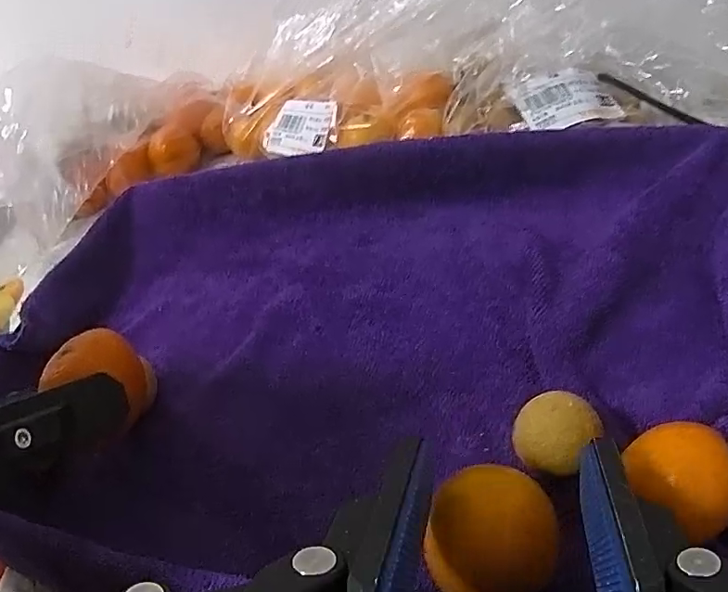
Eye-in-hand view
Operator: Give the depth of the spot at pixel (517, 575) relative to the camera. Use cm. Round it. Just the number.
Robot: 11
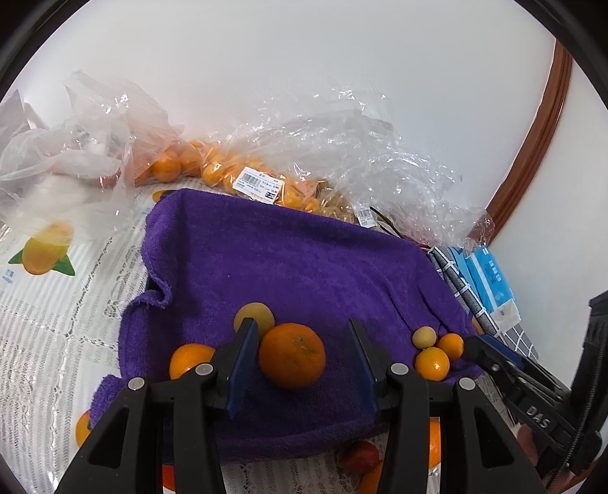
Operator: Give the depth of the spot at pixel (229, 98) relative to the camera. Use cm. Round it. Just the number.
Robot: 30
